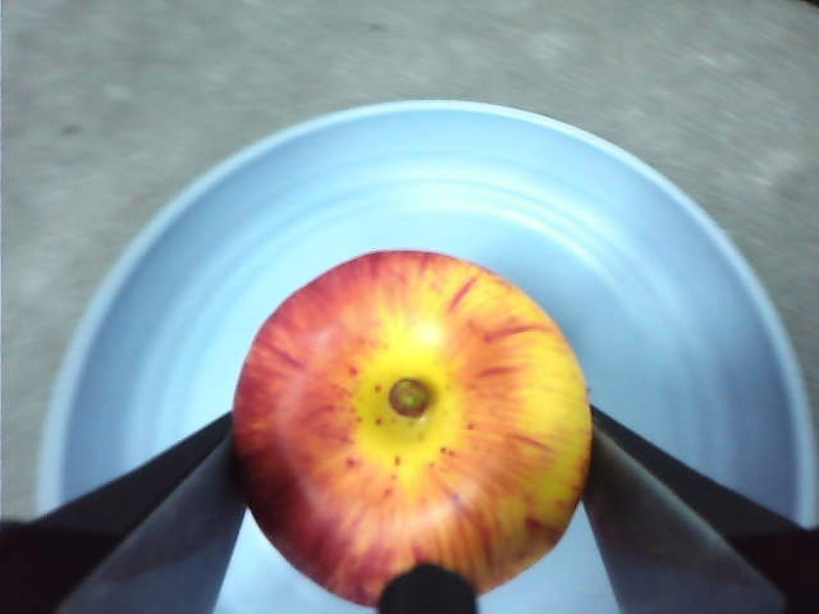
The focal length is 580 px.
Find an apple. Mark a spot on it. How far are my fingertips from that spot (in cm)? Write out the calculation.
Where the fingertips would meet: pixel (419, 416), depth ≈ 13.4 cm
Apple: pixel (413, 416), depth ≈ 9.9 cm
Ahead = object depth − fingertip depth = 9.9 − 13.4 = -3.5 cm
Right of the fingertips ≈ -0.1 cm
Down from the fingertips ≈ -0.7 cm
Straight-line distance = √(ahead² + right² + down²) = √((-3.5)² + (-0.1)² + (-0.7)²) = 3.6 cm
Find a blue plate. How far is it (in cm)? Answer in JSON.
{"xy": [672, 326], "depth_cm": 17.6}
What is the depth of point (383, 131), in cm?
19.0
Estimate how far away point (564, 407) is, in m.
0.10
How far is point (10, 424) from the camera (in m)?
0.19
